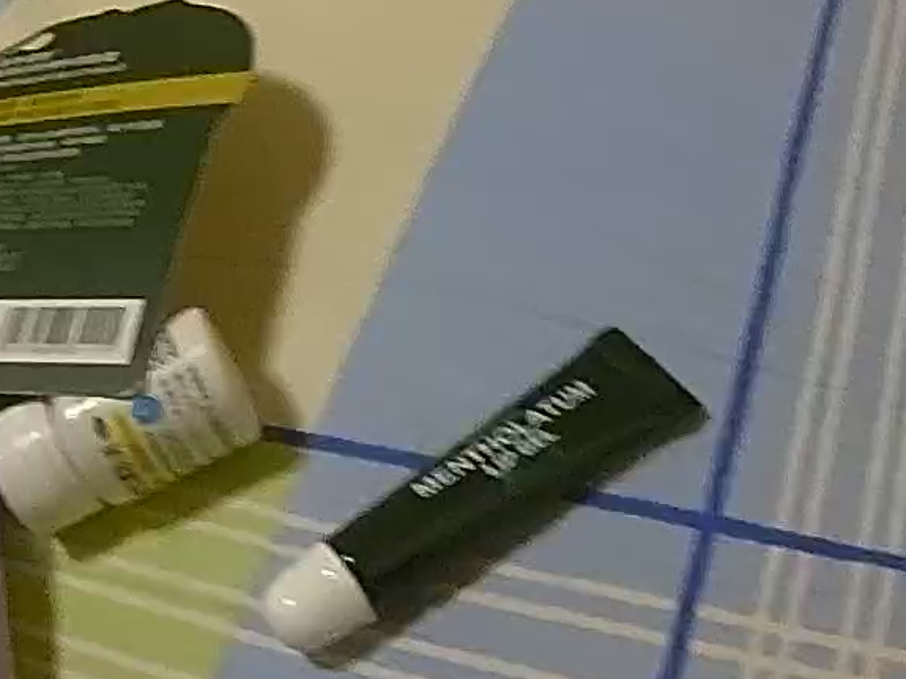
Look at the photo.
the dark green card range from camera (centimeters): 24
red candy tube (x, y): red candy tube not found
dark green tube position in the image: (506,471)
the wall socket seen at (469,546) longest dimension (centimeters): not in this picture
